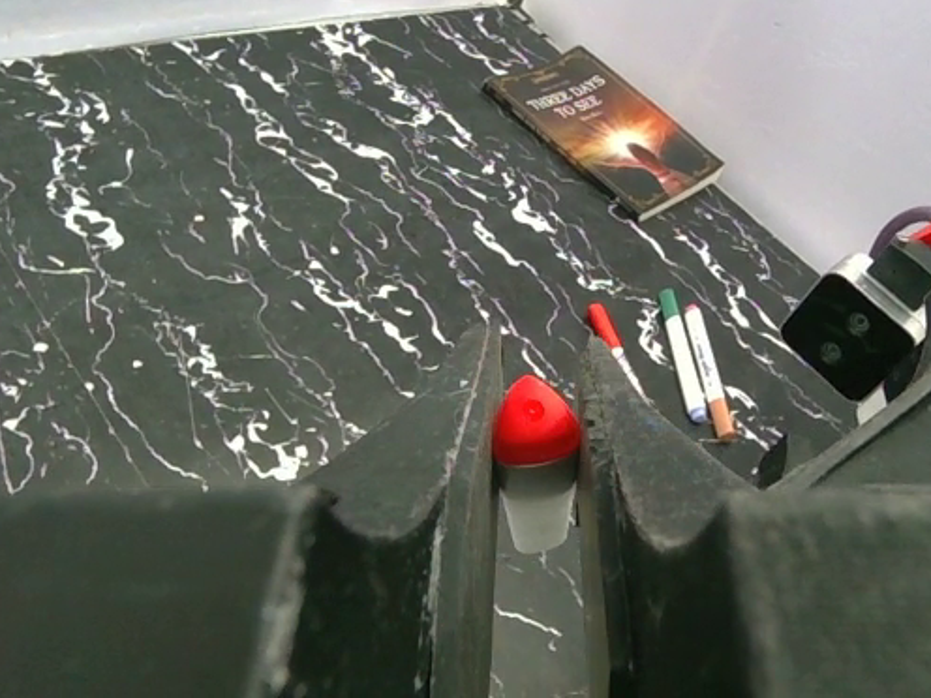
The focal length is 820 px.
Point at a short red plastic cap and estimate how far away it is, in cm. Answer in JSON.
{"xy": [534, 426], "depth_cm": 11.5}
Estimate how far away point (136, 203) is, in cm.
52.7
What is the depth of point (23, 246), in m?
0.472
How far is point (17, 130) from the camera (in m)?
0.536
